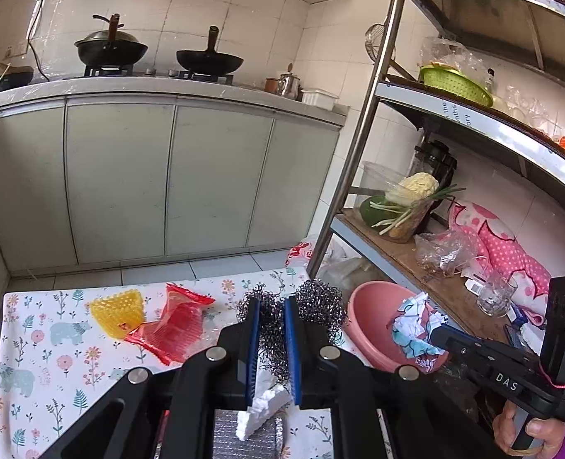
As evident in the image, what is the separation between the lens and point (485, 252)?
1.821 feet

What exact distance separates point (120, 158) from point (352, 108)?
1.020m

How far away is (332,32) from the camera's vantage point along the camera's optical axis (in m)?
1.110

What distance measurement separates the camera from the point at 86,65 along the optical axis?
61.8cm

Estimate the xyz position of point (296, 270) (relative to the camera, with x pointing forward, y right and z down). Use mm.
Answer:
(461, 25, 74)

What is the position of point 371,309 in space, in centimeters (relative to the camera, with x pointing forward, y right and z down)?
(51.4, 19.5, 17.2)

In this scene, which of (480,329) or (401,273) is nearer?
(480,329)

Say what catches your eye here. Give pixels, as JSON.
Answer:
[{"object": "table", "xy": [43, 358]}]

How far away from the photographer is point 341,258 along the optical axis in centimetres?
109.6

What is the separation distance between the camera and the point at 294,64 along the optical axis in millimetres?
1396

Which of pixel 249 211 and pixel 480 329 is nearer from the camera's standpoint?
pixel 480 329

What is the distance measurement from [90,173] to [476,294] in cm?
120.6

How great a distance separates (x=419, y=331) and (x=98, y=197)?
3.197 feet

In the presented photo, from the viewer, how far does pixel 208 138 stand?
0.870 m

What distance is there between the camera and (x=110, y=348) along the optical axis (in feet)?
0.763

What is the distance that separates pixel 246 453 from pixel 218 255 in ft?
3.509

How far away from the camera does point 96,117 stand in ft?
1.980

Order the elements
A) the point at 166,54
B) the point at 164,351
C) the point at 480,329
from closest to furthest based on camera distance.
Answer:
the point at 164,351 < the point at 480,329 < the point at 166,54
